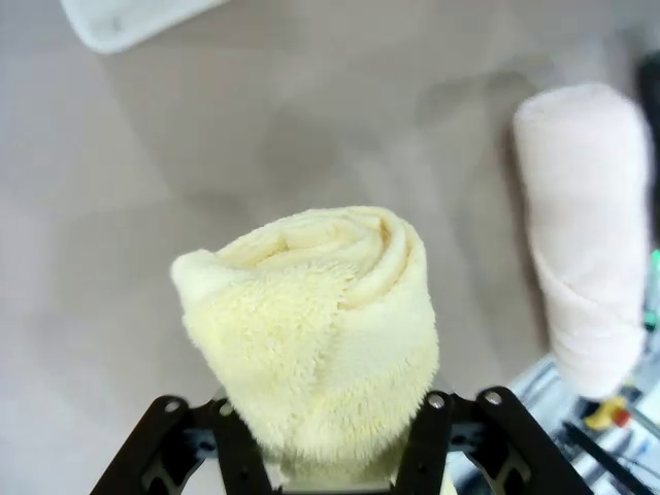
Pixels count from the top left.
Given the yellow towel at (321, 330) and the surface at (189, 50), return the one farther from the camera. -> the surface at (189, 50)
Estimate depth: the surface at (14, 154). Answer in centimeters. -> 13.3 cm
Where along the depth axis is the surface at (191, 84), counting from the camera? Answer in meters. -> 0.149 m
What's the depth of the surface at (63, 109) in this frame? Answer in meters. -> 0.135 m
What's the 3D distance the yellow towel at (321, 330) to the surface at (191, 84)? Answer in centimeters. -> 12.7 cm
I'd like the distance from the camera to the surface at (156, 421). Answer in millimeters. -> 90 mm
